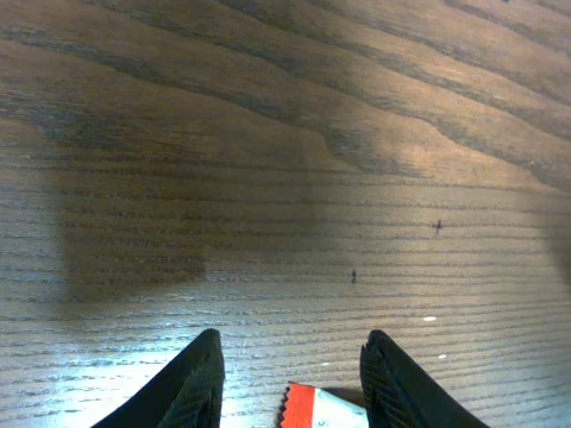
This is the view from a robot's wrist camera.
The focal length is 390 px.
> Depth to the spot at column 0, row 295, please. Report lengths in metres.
0.099 meters
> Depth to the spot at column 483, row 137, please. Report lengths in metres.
0.144 meters
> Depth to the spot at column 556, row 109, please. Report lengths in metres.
0.155 meters
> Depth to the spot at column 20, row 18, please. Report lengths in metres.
0.094 meters
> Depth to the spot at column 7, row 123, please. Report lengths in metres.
0.095 meters
